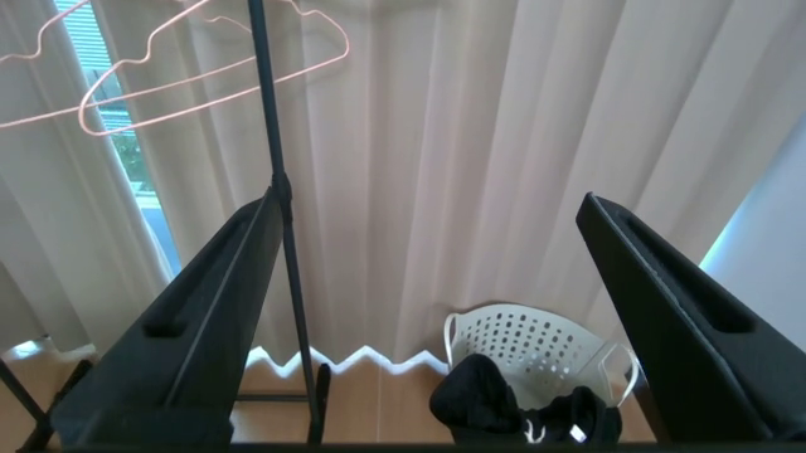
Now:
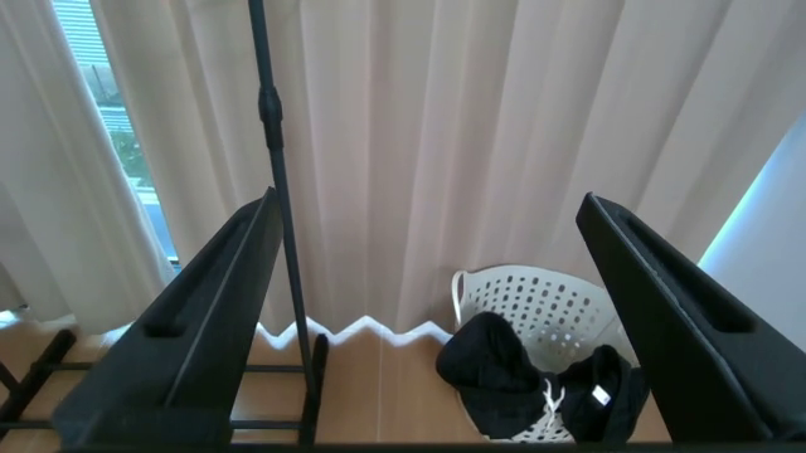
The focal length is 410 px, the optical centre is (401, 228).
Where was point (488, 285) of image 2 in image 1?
[478, 322]
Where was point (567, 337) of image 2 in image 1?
[553, 369]
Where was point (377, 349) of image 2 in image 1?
[376, 378]
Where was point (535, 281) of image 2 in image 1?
[523, 318]
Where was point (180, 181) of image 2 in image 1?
[196, 233]
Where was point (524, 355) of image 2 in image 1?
[509, 395]
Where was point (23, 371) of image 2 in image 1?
[47, 401]
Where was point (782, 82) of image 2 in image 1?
[742, 152]
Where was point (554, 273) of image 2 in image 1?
[540, 311]
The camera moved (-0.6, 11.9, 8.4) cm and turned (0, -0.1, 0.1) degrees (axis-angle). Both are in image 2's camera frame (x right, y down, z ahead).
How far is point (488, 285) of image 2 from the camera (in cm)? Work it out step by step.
In image 1: (478, 322)
Lens distortion: small
Without the rotation = (478, 322) rotated by (0, 0.1, -0.1) degrees = (479, 322)
Disparity in y = 322 - 285 = 37 px
Pixels from centre = 322 - 228 = 94 px
Depth = (focal length · move down - pixels from centre · move ahead) / disparity = (410 · 11.9 - 94 · 8.4) / 37 = (4879 - 789.6) / 37 = 4089.4 / 37 = 110.5 cm
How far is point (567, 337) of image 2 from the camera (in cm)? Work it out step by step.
In image 1: (553, 369)
Lens distortion: small
Without the rotation = (553, 369) rotated by (0, 0.1, -0.1) degrees = (554, 369)
Disparity in y = 369 - 337 = 32 px
Pixels from centre = 369 - 228 = 141 px
Depth = (focal length · move down - pixels from centre · move ahead) / disparity = (410 · 11.9 - 141 · 8.4) / 32 = (4879 - 1184.4) / 32 = 3694.6 / 32 = 115.5 cm
